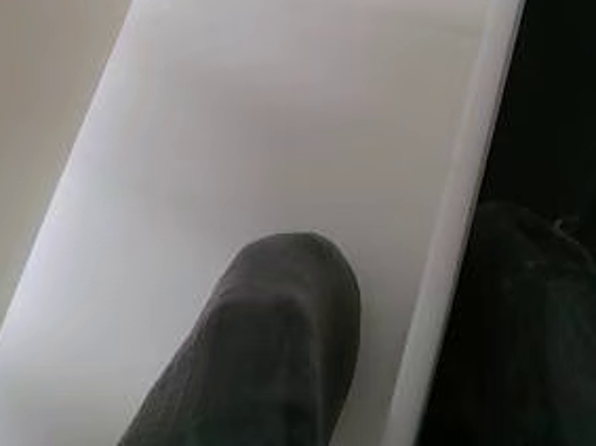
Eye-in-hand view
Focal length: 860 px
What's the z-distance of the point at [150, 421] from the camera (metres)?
approx. 0.069 m
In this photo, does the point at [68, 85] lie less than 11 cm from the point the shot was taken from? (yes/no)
no
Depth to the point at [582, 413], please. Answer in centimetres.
approx. 6.2 cm
